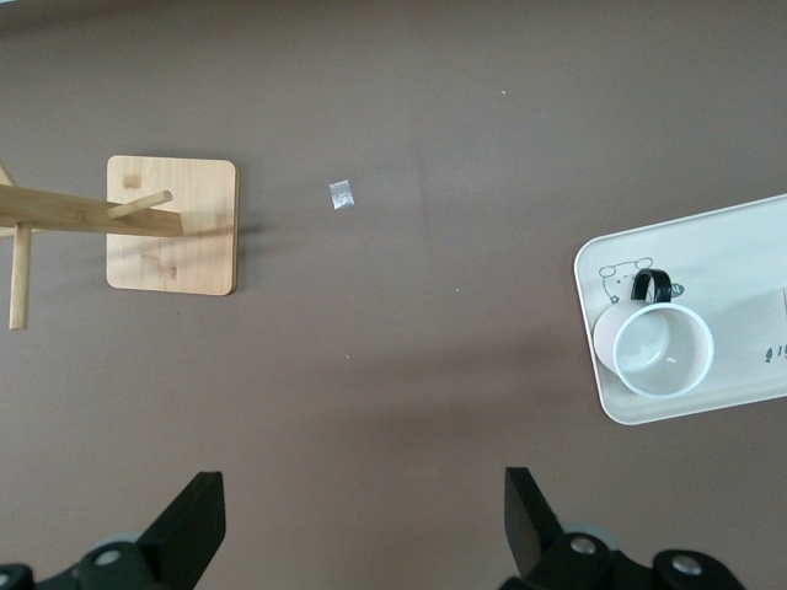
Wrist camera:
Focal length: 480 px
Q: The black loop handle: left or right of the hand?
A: Right
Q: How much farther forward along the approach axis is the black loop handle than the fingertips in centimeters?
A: 31.3 centimeters
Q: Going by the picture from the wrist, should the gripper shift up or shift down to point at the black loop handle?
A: Up
